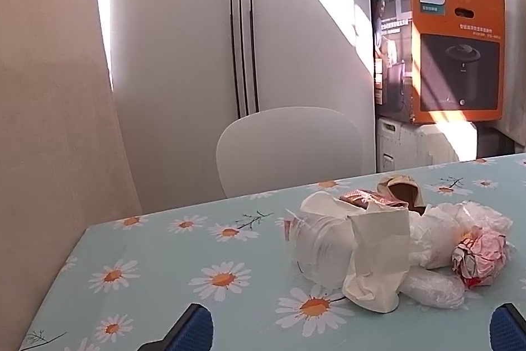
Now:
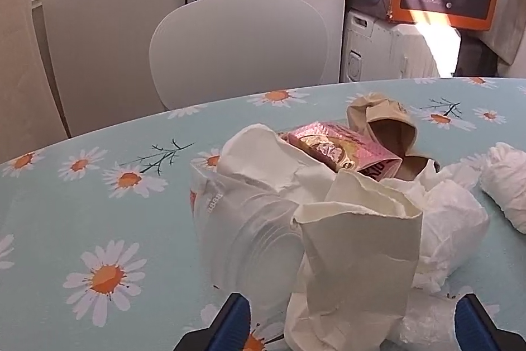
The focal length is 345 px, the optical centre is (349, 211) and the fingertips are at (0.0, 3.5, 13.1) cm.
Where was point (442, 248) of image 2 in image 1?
[425, 236]
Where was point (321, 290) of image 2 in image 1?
[363, 257]
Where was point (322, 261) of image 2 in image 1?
[361, 235]
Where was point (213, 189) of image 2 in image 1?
[298, 221]
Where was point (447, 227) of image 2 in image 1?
[427, 224]
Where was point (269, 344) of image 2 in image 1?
[334, 302]
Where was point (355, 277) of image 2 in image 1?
[379, 251]
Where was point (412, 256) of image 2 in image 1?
[407, 234]
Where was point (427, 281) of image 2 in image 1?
[419, 256]
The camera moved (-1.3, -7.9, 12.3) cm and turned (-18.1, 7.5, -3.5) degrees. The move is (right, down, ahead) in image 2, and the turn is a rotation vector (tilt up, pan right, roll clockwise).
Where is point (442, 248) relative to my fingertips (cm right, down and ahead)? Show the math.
Match in image 1: (425, 236)
Lens distortion: small
With the camera's turn undone = (425, 236) rotated by (18.1, -7.5, 3.5) degrees = (381, 129)
Disparity in y = 129 - 248 = -119 px
Pixels from centre = 129 - 211 = -82 px
Depth = (focal length * move down - pixels from centre * move ahead) / disparity = (345 * (-7.9) - (-82) * 12.3) / (-119) = (-2725.5 - (-1008.6)) / (-119) = -1716.9 / (-119) = 14.4 cm
Right of the camera = (x - centre x) * depth / focal length = (442 - 349) * 14.4 / 345 = 3.9 cm
Down from the camera = (y - centre y) * depth / focal length = (248 - 211) * 14.4 / 345 = 1.5 cm
From the fingertips = (right, down, depth) - fingertips = (3.9, 1.5, 14.4) - (0.0, 3.5, 13.1) = (3.9, -2.0, 1.3) cm
If I closed now, would that point be between the fingertips? no
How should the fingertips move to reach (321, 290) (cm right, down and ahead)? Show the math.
Match in image 1: (363, 257)
Lens distortion: small
With the camera's turn undone = (363, 257) rotated by (18.1, -7.5, 3.5) degrees = (318, 146)
Disparity in y = 146 - 290 = -144 px
Pixels from centre = 146 - 211 = -65 px
Depth = (focal length * move down - pixels from centre * move ahead) / disparity = (345 * (-7.9) - (-65) * 12.3) / (-144) = (-2725.5 - (-799.5)) / (-144) = -1926 / (-144) = 13.4 cm
Right of the camera = (x - centre x) * depth / focal length = (321 - 349) * 13.4 / 345 = -1.1 cm
Down from the camera = (y - centre y) * depth / focal length = (290 - 211) * 13.4 / 345 = 3.1 cm
From the fingertips = (right, down, depth) - fingertips = (-1.1, 3.1, 13.4) - (0.0, 3.5, 13.1) = (-1.1, -0.4, 0.3) cm
If I closed now, would that point be between the fingertips? yes
